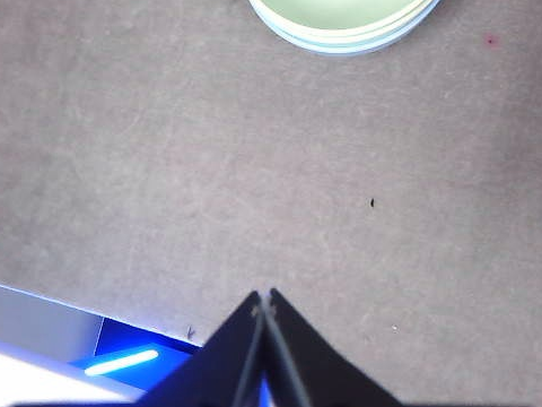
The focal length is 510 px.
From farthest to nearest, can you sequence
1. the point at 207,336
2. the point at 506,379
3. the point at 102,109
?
the point at 102,109 > the point at 207,336 > the point at 506,379

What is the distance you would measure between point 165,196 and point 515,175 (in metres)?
0.246

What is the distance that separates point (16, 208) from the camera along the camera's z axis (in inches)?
16.08

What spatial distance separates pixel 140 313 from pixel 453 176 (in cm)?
24.6

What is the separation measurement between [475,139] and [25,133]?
0.342 m

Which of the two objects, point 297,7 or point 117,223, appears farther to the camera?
point 117,223

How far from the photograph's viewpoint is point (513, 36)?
0.343 metres

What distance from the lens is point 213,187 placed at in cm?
37.8

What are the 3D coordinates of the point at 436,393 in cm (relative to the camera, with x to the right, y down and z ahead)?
(11.0, 12.6, 34.0)

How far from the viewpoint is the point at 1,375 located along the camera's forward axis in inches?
15.02

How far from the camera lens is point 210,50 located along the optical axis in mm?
384

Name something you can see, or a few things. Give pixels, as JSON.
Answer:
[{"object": "blue glow", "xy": [120, 362]}]

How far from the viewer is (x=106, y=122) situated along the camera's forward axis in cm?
39.7

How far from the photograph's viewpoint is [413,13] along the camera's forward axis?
0.950ft

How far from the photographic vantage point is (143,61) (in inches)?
15.49

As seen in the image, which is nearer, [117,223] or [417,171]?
[417,171]

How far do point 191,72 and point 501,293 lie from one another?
268mm

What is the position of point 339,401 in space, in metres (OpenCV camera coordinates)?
(0.011, 0.031, 0.079)
